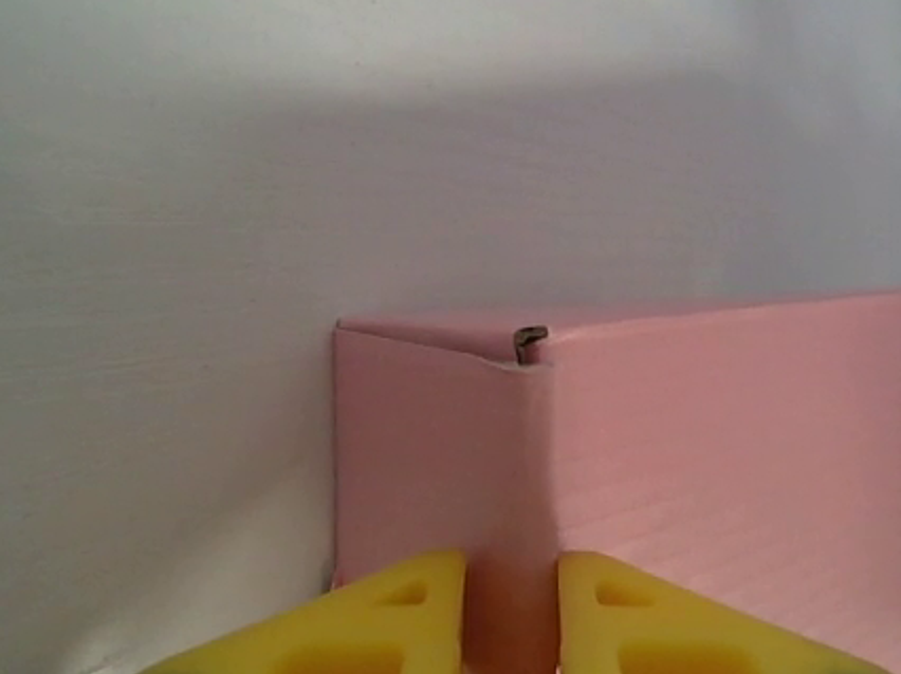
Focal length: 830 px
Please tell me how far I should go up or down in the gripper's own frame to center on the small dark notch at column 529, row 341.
up by 0.024 metres

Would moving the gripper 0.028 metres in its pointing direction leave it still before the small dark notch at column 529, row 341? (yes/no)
no

